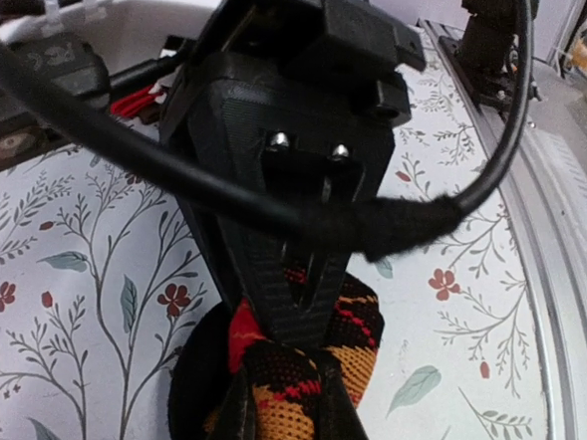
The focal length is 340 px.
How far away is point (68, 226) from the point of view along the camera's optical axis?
0.16 m

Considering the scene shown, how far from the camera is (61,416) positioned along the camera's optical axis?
3.95 inches

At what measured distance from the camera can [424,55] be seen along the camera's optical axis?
95 mm

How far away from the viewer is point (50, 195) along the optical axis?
17.4 centimetres

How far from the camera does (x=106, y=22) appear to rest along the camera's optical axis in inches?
2.99

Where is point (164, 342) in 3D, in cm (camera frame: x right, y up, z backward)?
(-5.4, -5.2, -13.0)

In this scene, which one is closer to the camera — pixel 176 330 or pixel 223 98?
pixel 223 98

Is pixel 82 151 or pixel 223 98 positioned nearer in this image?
pixel 223 98

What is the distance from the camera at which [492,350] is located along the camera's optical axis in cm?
13.8

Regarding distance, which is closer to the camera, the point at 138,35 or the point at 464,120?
the point at 138,35

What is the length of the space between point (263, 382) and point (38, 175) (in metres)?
0.21

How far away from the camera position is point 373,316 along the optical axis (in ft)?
0.36

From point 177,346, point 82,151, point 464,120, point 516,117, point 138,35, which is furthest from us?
point 464,120

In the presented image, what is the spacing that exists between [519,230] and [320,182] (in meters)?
0.16

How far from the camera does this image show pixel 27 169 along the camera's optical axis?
18.6 centimetres

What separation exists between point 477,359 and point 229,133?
0.477 feet

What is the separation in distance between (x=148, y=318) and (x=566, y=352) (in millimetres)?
216

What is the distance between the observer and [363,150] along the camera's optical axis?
0.338 feet

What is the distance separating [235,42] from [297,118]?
1.06 inches

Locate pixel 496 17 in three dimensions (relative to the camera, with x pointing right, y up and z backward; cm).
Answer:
(21.9, 21.5, -27.4)

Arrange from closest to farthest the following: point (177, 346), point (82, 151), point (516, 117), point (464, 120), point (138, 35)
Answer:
point (516, 117), point (138, 35), point (177, 346), point (82, 151), point (464, 120)

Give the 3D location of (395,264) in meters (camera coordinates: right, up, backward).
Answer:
(0.052, -0.023, -0.168)
